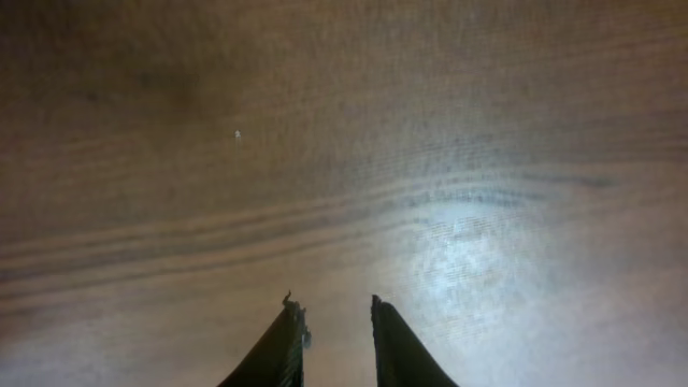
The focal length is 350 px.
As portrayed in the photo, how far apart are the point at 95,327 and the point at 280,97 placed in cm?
14.7

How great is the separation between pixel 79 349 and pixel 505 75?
24.5cm

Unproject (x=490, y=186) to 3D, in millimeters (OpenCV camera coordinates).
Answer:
(75, -3, 173)

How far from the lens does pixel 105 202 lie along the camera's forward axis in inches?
5.88

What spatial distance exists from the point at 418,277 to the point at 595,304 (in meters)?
0.123

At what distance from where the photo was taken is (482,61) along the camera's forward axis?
149 mm

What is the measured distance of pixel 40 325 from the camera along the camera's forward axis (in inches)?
6.58

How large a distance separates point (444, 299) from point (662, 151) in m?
0.138

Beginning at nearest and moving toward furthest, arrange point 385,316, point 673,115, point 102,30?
1. point 385,316
2. point 102,30
3. point 673,115

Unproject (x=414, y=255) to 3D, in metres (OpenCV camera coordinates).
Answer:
(0.038, 0.033, 0.182)

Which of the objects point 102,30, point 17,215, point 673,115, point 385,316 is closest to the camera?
point 385,316

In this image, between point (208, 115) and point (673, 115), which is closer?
point (208, 115)

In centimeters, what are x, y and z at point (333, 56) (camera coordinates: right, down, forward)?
(-0.3, -5.5, 14.0)

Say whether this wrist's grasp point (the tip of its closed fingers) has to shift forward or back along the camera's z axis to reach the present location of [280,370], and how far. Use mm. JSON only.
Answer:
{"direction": "back", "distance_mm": 32}

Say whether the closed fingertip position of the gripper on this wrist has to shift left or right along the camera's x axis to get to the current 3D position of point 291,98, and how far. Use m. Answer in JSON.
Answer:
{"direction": "left", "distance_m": 0.020}

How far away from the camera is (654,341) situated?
24.0 centimetres

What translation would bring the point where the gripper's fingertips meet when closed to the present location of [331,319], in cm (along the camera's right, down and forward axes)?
(-0.5, 3.5, 9.6)

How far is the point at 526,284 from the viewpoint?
0.661 ft

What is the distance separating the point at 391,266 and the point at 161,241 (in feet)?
0.369

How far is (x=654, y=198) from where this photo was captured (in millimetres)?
191

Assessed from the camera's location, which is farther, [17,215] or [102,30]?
[17,215]

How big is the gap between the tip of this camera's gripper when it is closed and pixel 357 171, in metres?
0.080

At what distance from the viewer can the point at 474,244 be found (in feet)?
0.608

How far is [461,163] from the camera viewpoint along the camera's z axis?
166mm

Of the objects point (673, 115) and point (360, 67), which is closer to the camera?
point (360, 67)

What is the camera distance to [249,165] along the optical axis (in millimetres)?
152

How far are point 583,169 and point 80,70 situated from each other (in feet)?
0.754
